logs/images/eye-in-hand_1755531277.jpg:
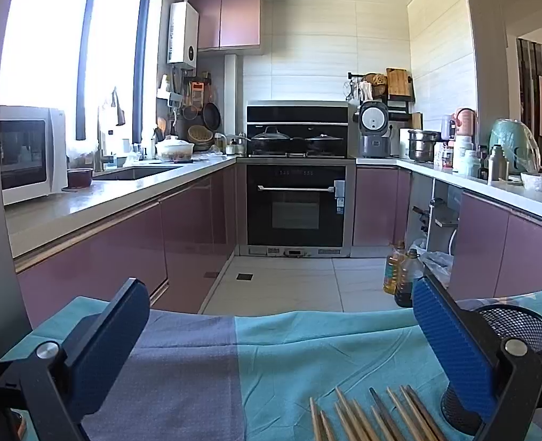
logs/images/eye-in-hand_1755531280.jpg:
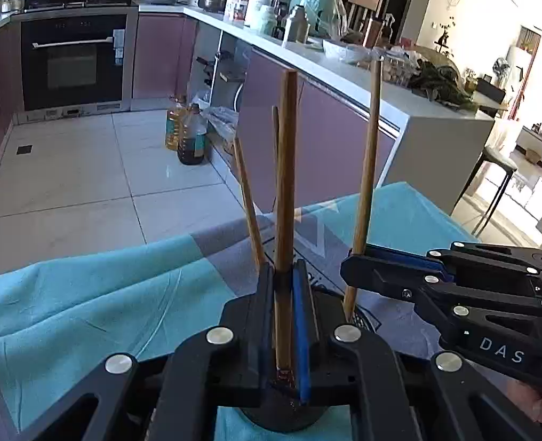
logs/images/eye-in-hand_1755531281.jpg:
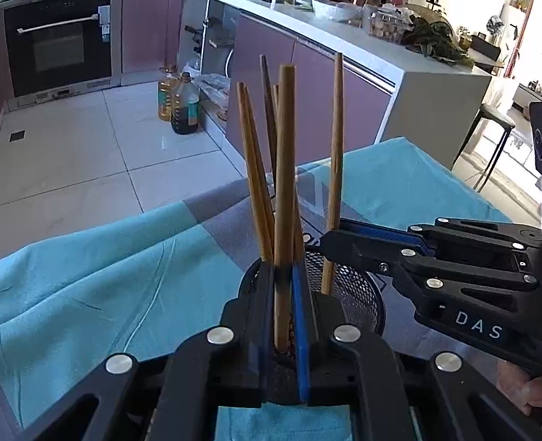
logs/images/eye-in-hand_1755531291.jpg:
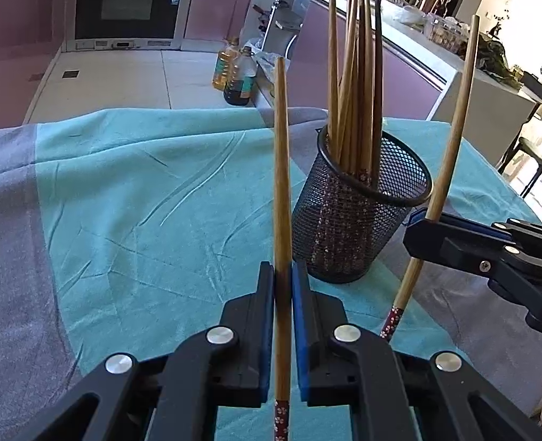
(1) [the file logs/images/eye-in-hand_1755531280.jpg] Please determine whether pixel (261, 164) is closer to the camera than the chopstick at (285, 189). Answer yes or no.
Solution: no
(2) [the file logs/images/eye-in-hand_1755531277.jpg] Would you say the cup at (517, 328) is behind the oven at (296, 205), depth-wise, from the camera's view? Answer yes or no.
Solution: no
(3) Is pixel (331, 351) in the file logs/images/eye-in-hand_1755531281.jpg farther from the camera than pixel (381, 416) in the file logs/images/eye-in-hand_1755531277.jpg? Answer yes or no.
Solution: no
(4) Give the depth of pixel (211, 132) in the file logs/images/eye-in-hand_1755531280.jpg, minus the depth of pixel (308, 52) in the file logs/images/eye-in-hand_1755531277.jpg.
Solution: -84 centimeters
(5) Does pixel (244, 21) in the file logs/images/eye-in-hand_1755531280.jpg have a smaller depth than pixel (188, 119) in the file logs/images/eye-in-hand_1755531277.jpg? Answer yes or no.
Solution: yes
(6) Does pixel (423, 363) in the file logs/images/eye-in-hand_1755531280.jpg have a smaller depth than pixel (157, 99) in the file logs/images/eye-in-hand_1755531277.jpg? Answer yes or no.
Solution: yes
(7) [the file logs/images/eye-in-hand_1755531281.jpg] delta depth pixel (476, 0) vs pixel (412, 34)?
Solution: 247 centimeters
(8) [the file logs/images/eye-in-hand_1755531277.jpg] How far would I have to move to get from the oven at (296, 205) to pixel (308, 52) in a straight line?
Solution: 142 centimeters
